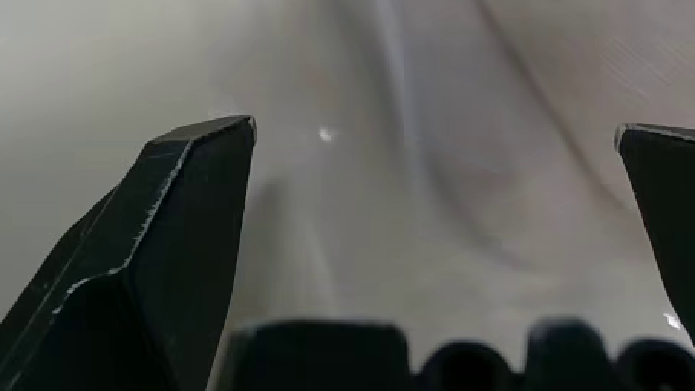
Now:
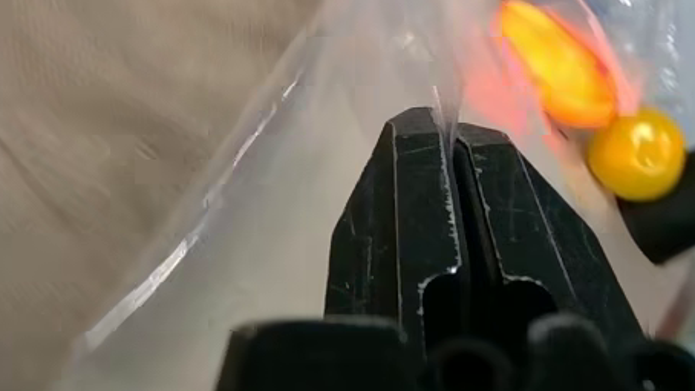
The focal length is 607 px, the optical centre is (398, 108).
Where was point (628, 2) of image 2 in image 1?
out of view
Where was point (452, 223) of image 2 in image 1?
on the gripper
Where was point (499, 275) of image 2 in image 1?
on the gripper
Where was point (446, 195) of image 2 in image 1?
on the gripper
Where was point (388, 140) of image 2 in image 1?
on the gripper
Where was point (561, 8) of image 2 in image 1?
out of view
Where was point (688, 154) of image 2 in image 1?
out of view
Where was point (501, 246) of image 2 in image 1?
on the gripper
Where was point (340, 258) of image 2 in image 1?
on the gripper
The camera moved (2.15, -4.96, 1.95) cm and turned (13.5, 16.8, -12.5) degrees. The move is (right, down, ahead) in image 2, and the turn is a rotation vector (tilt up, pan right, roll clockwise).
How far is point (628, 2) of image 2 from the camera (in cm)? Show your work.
In image 1: out of view, so can't triangulate
Depth by eye ≈ 43.6 cm
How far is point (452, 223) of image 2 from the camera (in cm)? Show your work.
In image 1: it moves with the camera, so can't triangulate
Depth by eye ≈ 6.9 cm
